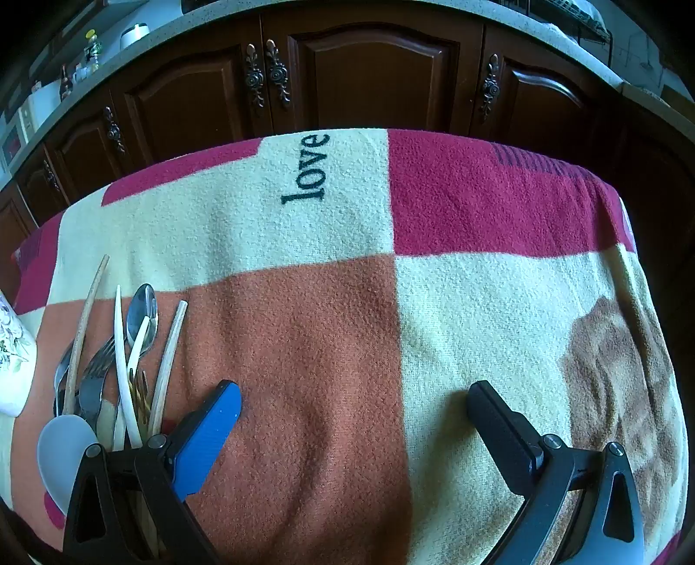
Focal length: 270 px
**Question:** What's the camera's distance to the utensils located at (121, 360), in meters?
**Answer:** ~0.104 meters

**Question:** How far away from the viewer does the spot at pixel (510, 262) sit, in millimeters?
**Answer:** ~136 millimeters

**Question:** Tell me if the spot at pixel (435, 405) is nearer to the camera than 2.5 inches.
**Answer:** no

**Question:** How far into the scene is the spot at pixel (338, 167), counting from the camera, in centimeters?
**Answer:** ~14.4 centimeters

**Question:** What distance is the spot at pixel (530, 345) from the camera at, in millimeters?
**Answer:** ~115 millimeters

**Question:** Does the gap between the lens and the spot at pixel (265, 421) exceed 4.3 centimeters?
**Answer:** yes

